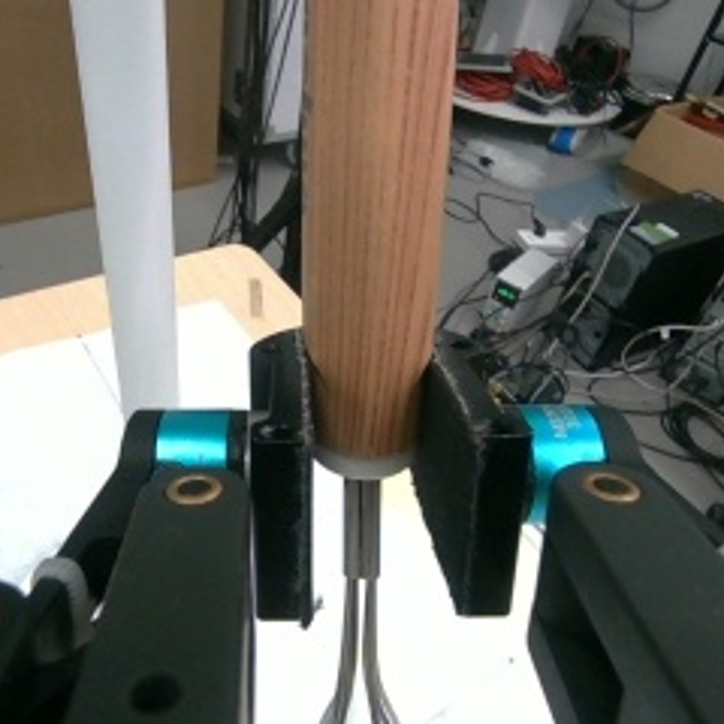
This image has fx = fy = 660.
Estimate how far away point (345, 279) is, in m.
0.088
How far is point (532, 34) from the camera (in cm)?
255.2
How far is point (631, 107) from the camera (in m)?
2.665
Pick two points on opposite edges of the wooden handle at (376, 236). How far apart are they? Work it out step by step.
Real size ≈ 1.8 cm
Endpoints: (305, 232), (437, 240)
Apparent size = √((437 − 305)² + (240 − 232)²) = 132 px
